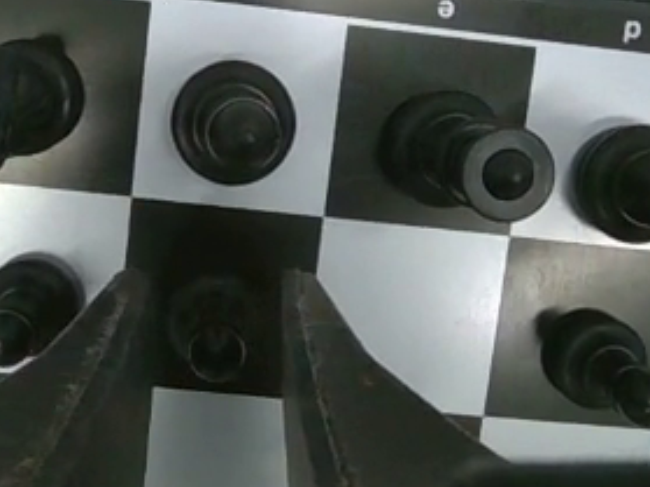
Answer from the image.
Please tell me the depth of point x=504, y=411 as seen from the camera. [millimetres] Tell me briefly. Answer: Looking through the camera, point x=504, y=411 is about 178 millimetres away.
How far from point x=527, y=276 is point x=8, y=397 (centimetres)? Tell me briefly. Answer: The actual distance between point x=8, y=397 and point x=527, y=276 is close to 10 centimetres.
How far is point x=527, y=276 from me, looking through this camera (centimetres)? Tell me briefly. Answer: From where the picture was taken, point x=527, y=276 is about 17 centimetres away.
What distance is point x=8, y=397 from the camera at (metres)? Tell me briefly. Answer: Point x=8, y=397 has a depth from the camera of 0.10 metres.
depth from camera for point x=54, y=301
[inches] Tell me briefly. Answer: Point x=54, y=301 is at a depth of 6 inches.
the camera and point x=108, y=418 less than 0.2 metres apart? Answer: yes
